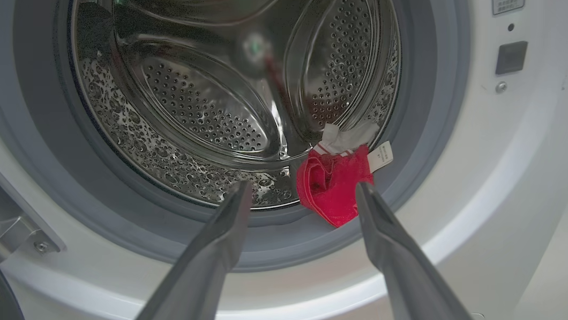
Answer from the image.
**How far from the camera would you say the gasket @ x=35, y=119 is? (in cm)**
16.7 cm

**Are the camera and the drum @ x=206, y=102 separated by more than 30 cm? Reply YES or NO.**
YES

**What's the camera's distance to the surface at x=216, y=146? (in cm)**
53.0 cm

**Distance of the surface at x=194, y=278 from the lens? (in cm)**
6.7 cm

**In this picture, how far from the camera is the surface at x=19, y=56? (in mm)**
148 mm

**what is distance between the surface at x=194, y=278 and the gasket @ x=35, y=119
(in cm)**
17.4 cm

